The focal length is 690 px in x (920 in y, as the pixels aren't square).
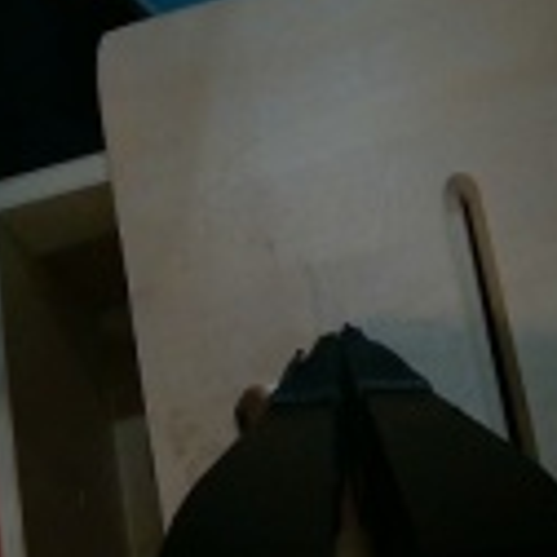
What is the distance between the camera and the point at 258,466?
0.311ft

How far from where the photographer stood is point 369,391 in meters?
0.115

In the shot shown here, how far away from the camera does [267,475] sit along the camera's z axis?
0.305ft

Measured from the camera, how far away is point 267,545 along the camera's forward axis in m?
0.079

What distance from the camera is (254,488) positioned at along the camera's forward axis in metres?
0.090

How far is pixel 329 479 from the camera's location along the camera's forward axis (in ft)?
0.302

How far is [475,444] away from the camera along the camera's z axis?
0.096 meters

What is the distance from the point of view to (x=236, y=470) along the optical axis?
0.094 meters
